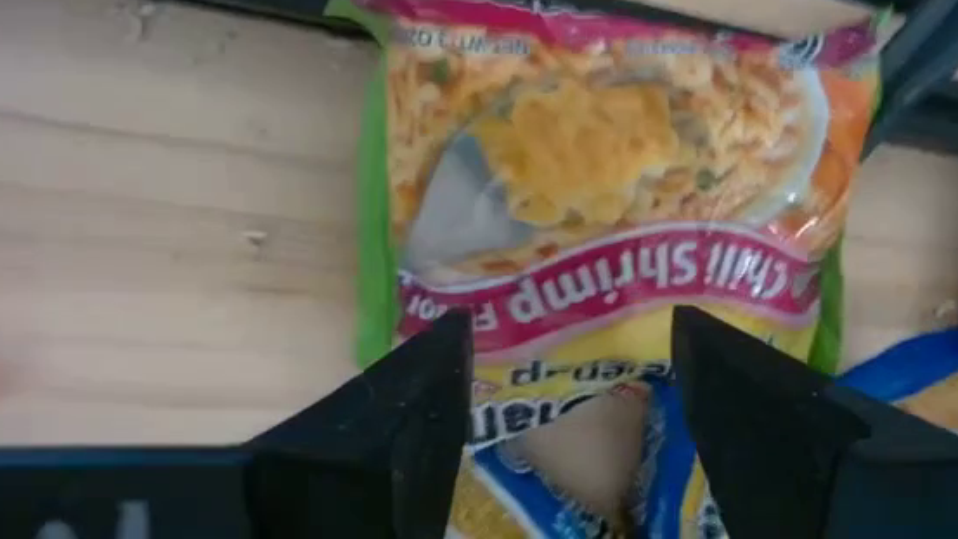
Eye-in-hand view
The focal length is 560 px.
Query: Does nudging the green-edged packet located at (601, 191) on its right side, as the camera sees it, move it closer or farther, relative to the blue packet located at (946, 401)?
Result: Farther
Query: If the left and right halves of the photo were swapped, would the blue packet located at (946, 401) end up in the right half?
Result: No
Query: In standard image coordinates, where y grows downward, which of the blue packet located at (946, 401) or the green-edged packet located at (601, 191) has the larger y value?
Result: The blue packet
